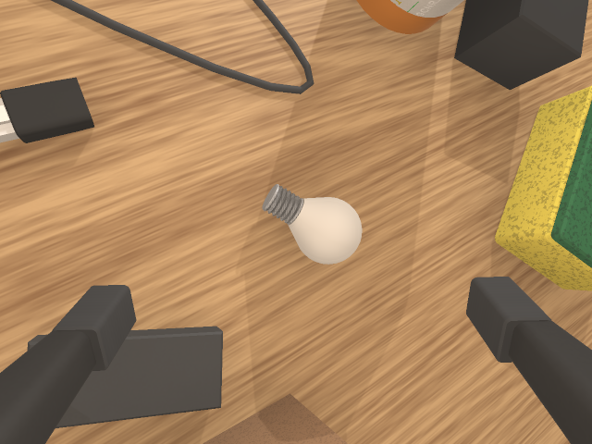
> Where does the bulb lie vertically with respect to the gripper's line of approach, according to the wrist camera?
0.5 centimetres up
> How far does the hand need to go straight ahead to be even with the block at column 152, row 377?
0.8 centimetres
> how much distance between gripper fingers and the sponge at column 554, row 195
14.8 centimetres
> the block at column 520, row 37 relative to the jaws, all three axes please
10.3 centimetres to the right, 7.1 centimetres up and 11.0 centimetres forward
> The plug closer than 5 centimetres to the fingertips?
Nope
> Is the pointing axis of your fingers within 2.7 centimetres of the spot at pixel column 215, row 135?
Nope
